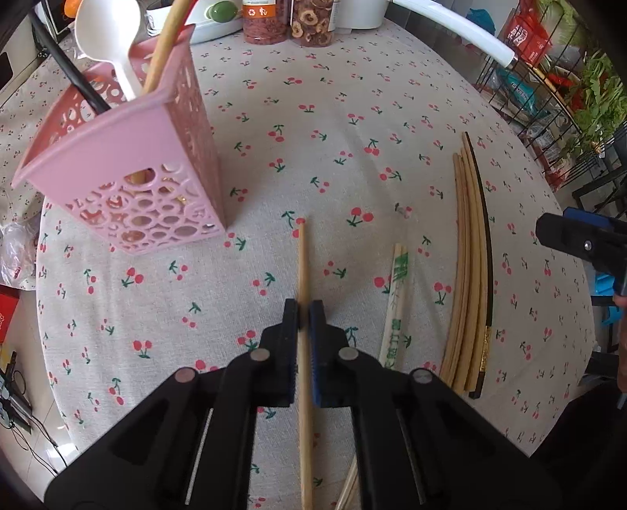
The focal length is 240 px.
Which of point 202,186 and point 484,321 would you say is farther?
point 484,321

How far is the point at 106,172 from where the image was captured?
0.061 meters

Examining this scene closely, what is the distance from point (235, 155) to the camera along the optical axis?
159mm

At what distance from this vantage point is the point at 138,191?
0.266 ft

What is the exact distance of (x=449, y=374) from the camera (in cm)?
11.5

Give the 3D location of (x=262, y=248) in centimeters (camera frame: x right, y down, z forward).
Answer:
(-2.3, 0.1, 13.8)

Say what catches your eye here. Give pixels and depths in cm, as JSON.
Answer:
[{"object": "thin wooden chopstick", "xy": [301, 266], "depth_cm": 13.4}]

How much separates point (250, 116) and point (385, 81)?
160 millimetres

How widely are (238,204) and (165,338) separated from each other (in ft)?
0.304

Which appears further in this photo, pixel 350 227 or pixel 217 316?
pixel 350 227

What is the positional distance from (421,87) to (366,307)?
26.3 centimetres

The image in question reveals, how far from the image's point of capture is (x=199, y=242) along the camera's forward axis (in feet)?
0.445

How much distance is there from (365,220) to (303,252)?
0.045 meters

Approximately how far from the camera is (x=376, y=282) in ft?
0.444

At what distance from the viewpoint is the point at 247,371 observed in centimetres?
6.9

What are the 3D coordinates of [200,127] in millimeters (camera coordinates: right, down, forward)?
(-51, -59, 101)

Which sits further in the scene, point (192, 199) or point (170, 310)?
point (170, 310)

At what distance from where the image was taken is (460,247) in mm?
145
